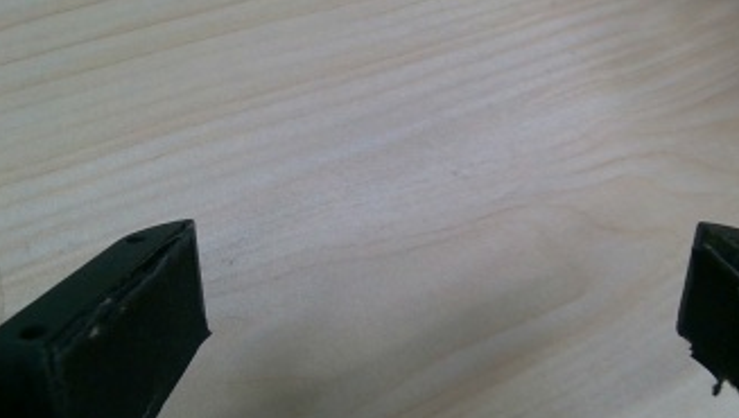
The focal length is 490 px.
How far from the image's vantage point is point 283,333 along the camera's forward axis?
124mm

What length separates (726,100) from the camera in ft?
0.483

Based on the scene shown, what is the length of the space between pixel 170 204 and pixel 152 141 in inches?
0.81

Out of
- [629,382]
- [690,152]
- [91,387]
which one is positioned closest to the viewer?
[91,387]

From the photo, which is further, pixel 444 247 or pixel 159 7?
pixel 159 7

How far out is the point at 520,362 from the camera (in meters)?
0.121

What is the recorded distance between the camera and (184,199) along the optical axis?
0.445ft

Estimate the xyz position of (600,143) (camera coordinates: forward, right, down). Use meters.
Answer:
(0.142, 0.069, -0.019)

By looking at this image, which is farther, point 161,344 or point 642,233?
point 642,233

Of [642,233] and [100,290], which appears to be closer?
[100,290]

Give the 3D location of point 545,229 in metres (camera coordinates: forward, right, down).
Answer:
(0.133, 0.049, 0.006)

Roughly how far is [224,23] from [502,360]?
12.9 cm

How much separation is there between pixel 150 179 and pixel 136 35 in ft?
0.162

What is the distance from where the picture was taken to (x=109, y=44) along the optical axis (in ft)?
0.501

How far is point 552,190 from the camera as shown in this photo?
137 mm

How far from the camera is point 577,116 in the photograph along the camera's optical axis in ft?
0.476

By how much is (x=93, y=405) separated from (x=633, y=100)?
0.155 m

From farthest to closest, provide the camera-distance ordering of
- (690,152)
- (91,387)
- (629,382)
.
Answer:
(690,152), (629,382), (91,387)

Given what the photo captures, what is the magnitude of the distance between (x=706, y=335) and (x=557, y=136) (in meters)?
0.077

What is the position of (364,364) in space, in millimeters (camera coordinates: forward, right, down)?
(121, -1, 39)

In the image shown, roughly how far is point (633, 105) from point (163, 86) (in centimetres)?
14.2

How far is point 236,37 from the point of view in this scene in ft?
0.505

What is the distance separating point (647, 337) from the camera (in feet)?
0.403
